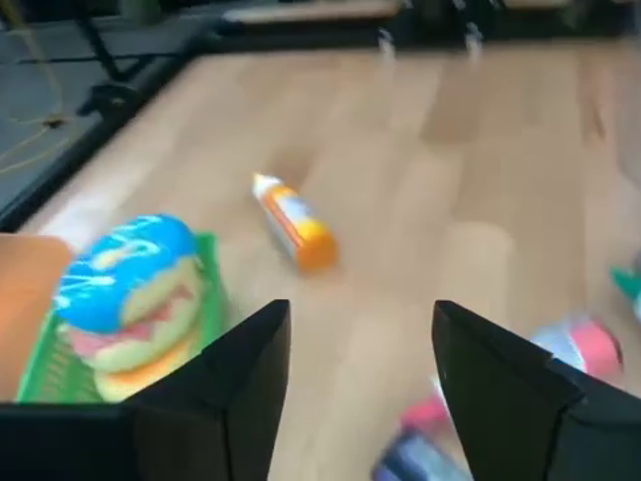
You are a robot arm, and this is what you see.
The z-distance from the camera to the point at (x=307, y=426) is twenty-six centimetres.
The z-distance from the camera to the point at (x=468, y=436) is nine centimetres.
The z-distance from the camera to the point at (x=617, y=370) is twenty-four centimetres.
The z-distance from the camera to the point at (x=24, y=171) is two hundred twenty-two centimetres.
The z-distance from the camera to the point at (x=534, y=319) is twenty-eight centimetres.
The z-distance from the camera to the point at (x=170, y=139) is fifty-two centimetres.
